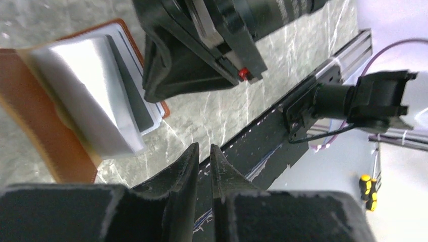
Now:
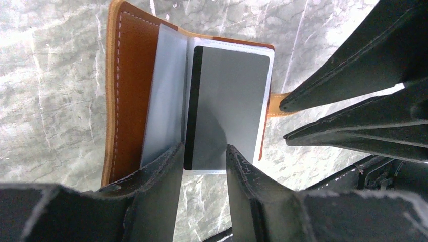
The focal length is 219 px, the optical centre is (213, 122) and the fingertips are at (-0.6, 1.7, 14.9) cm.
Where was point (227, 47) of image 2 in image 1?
[66, 43]
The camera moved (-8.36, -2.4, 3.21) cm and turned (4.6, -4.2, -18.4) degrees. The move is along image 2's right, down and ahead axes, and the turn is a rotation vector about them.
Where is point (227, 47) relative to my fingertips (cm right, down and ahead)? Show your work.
Match in image 1: (66, 43)
Lens distortion: small
Without the rotation = (66, 43) rotated by (-4.6, 4.2, 18.4) degrees = (119, 28)
Parallax in x = 119 - 227 = -108 px
Pixels from centre = 119 - 213 = -94 px
Depth = (focal length · move right - pixels from centre · move ahead) / parallax = (219 · (-8.36) - (-94) · 3.21) / (-108) = (-1830.84 - (-301.74)) / (-108) = -1529.1 / (-108) = 14.2 cm
Right of the camera = (x - centre x) · depth / focal length = (227 - 213) · 14.2 / 219 = 0.9 cm
Down from the camera = (y - centre y) · depth / focal length = (47 - 122) · 14.2 / 219 = -4.9 cm
From the fingertips = (right, down, depth) - fingertips = (0.9, -4.9, 14.2) - (-0.6, 1.7, 14.9) = (1.5, -6.6, -0.7) cm
If I closed now, would that point be between the fingertips? no
